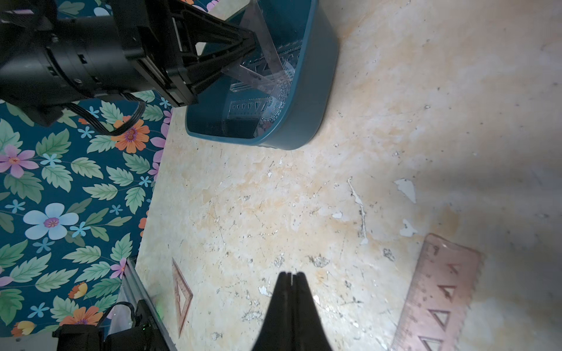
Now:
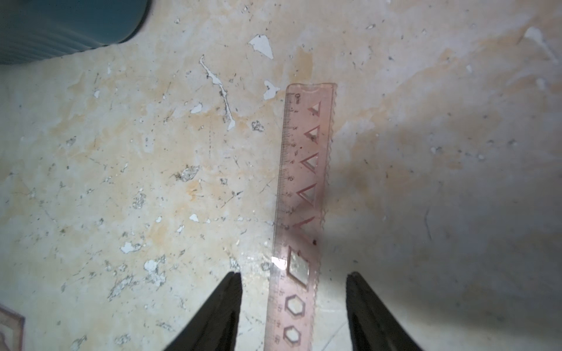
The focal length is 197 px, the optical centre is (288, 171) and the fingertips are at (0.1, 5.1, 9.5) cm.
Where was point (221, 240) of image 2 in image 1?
[334, 332]
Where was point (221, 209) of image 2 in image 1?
[340, 306]
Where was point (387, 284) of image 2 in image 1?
out of view
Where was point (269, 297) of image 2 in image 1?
out of view
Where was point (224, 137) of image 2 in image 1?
[356, 249]
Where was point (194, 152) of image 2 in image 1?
[328, 247]
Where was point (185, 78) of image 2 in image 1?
[333, 188]
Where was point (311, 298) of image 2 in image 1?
out of view
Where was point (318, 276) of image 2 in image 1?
out of view
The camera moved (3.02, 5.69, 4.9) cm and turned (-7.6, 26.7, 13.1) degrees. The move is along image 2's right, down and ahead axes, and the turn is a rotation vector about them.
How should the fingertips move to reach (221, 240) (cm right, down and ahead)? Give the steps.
In image 1: (334, 332)
Lens distortion: small
Without the rotation = (334, 332) rotated by (7.6, -26.7, -13.1) degrees = (270, 285)
Shift in x = 270 - 221 = 49 px
Pixels from centre = 270 - 288 = -18 px
Depth = (focal length · move right - pixels from centre · move ahead) / shift = (197 · 3.02 - (-18) · 4.9) / 49 = (594.94 - (-88.2)) / 49 = 683.14 / 49 = 13.9 cm
Right of the camera ≈ -4.8 cm
Down from the camera ≈ 4.6 cm
Offset = (right, down, depth) - fingertips = (-4.8, 4.6, 13.9) - (0.1, 5.1, 9.5) = (-4.9, -0.5, 4.4) cm
Would closing now pinch that exact spot? no
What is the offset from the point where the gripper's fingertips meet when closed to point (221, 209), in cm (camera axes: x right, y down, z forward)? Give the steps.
In image 1: (340, 306)
Lens distortion: small, but non-square pixels can throw off triangulation
Depth ≈ 14.4 cm
Right of the camera ≈ -4.9 cm
Down from the camera ≈ 2.6 cm
Offset = (right, down, depth) - fingertips = (-4.9, 2.6, 14.4) - (0.1, 5.1, 9.5) = (-5.0, -2.5, 4.9) cm
Would closing now pinch that exact spot? no
